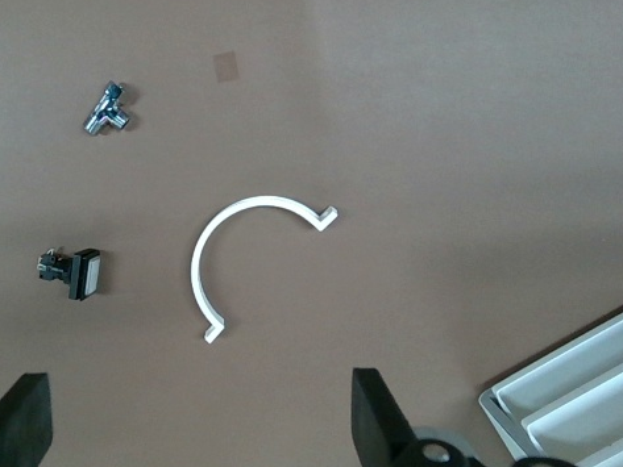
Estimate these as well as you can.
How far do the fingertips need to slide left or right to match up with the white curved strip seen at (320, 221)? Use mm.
Right 99 mm.
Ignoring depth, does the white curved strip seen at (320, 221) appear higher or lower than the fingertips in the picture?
Higher.
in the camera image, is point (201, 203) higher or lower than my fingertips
Higher.
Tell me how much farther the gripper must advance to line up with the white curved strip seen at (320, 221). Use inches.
14.7 in.
